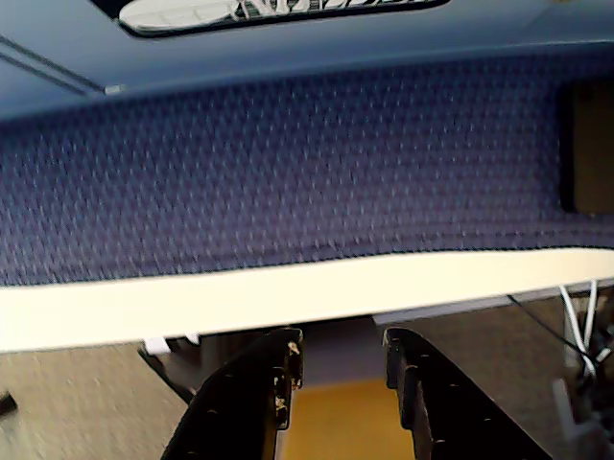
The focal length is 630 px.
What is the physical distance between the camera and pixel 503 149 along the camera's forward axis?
13.71 inches

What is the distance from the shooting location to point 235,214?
1.151 feet

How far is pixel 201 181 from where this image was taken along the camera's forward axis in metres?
0.348

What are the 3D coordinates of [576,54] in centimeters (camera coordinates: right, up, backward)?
(14.0, 9.8, -34.6)

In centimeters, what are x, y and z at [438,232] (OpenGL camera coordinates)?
(6.2, -0.3, -35.5)

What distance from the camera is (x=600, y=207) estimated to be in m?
0.351

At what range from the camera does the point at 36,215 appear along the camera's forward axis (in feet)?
1.149

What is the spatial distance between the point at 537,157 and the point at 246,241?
0.560 feet

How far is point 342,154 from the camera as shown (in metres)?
0.347

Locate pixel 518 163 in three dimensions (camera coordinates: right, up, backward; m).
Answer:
(0.106, 0.036, -0.349)

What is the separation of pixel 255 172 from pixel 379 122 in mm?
74

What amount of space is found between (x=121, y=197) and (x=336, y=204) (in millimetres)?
121

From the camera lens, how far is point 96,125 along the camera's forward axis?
13.57 inches

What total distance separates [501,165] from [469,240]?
0.150ft

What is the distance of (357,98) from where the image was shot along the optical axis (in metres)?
0.345

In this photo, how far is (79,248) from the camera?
1.157ft

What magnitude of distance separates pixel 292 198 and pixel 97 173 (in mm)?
111
